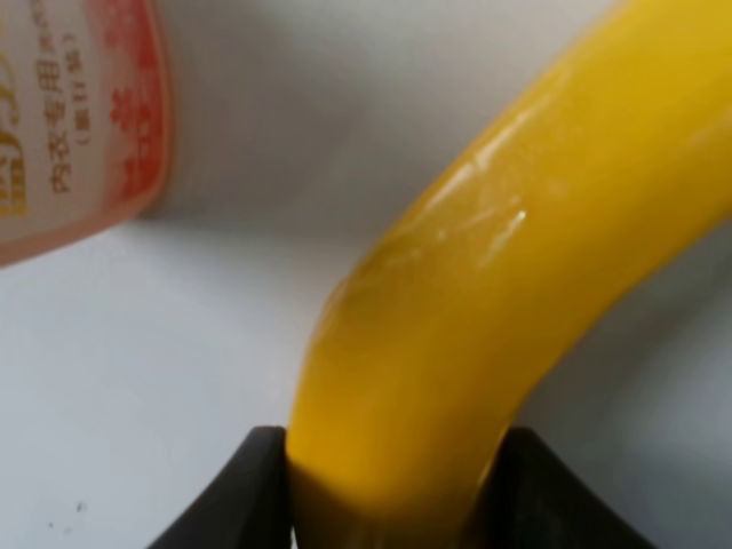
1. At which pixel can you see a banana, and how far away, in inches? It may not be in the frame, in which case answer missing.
(480, 297), 4 inches
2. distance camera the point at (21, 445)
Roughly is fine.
Roughly 6 inches.
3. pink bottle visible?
Yes.
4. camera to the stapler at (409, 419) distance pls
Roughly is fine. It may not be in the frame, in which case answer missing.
missing
